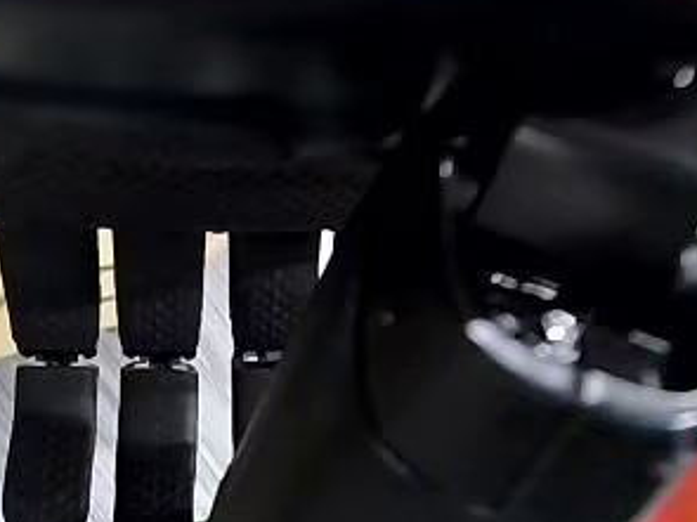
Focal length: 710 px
Of the spot at (322, 364) and the spot at (135, 402), the shallower in depth is the spot at (322, 364).
Of the spot at (67, 249) and the spot at (320, 286), the shallower in depth is the spot at (320, 286).
Of the spot at (445, 178) and the spot at (185, 480), the shallower in depth is the spot at (445, 178).
